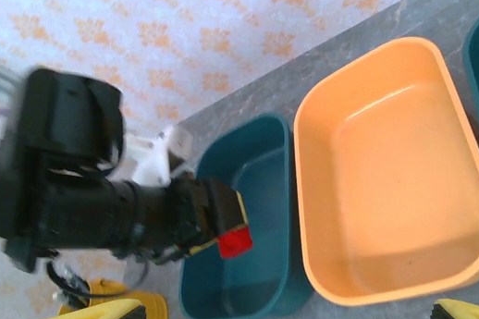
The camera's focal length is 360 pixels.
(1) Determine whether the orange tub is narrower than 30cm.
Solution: yes
